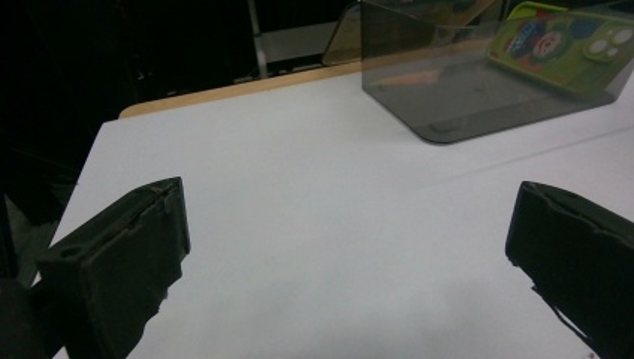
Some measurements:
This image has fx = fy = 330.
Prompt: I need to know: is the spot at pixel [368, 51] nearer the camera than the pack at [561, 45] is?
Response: no

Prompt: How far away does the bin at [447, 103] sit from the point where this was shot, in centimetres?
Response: approx. 26.4 cm

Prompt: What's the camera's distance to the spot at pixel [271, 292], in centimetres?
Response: approx. 18.4 cm

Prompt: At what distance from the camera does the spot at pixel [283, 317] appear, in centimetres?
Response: approx. 17.1 cm

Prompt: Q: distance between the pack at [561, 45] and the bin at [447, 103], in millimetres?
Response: approx. 102 mm

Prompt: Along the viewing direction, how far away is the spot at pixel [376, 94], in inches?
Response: approx. 14.4 in

